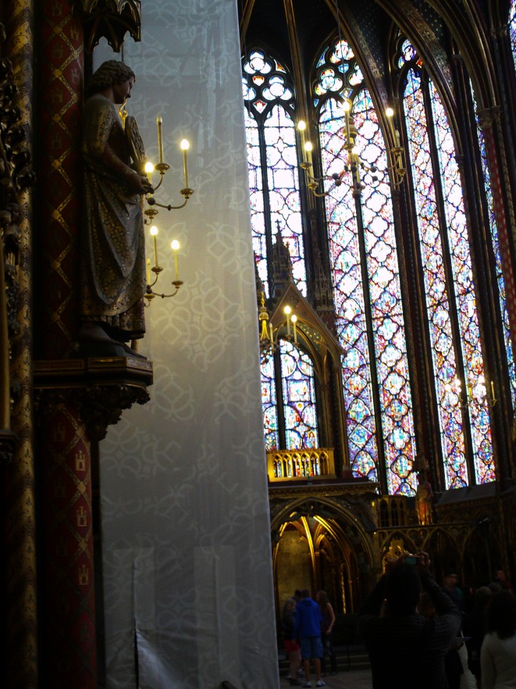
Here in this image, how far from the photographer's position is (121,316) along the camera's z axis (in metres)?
4.81

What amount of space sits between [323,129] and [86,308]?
18.3m

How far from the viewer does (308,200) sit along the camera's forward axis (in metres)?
21.7

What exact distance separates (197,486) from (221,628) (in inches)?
31.0

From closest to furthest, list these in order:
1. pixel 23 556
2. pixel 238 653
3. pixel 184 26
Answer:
1. pixel 23 556
2. pixel 238 653
3. pixel 184 26

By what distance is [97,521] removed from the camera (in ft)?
18.1

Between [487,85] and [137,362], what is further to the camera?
[487,85]

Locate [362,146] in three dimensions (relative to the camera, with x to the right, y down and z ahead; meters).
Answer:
(2.39, -4.53, 21.86)

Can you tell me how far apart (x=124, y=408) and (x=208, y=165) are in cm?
197

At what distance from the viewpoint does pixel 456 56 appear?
18.2 metres

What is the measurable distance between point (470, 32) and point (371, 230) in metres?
4.92

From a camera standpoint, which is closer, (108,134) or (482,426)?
(108,134)

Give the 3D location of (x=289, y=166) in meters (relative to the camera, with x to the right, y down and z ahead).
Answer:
(0.73, -4.16, 22.30)

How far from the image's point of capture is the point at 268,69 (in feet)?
74.3

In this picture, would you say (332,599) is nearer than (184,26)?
No

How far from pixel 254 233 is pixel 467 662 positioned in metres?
13.6

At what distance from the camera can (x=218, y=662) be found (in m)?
5.20

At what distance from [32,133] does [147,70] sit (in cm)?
141

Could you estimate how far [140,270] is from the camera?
479 cm

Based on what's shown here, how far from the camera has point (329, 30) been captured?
72.6ft

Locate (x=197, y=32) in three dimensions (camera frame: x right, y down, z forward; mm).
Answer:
(-400, -2051, 6258)

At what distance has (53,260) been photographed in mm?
4869

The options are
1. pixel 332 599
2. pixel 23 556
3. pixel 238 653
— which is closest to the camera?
pixel 23 556
